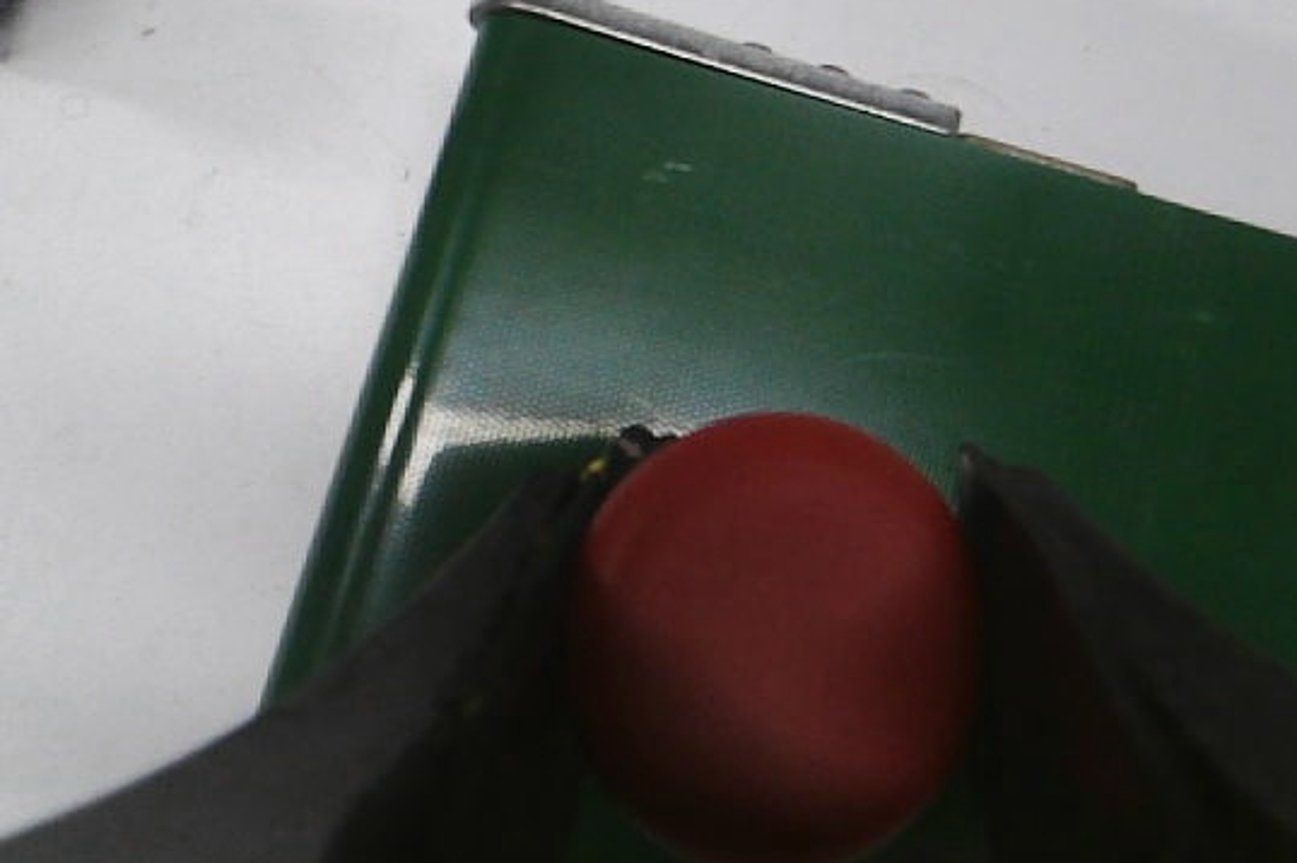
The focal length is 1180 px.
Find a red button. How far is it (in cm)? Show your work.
Location: (775, 642)
Endpoints: (572, 643), (975, 643)
Apparent size = 975 - 572 = 403 px
Actual size ≈ 3.8 cm
Depth = focal length × actual size / apparent size = 1180 × 3.8 / 403 = 11.1 cm
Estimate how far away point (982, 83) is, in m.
0.28
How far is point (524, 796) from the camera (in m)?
0.09
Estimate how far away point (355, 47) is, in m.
0.25
